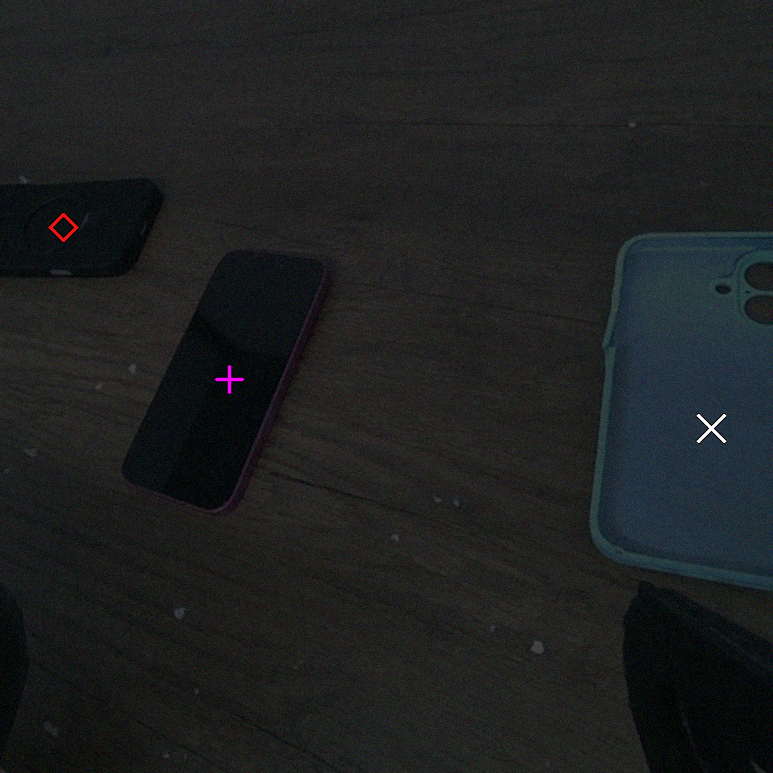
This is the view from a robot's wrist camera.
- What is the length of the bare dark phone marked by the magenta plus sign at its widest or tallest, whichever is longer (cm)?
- That's around 14.6 cm.
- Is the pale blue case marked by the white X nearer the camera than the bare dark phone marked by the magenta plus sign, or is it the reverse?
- That would be the pale blue case.
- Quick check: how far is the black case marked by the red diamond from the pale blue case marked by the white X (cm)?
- approx 39.4 cm
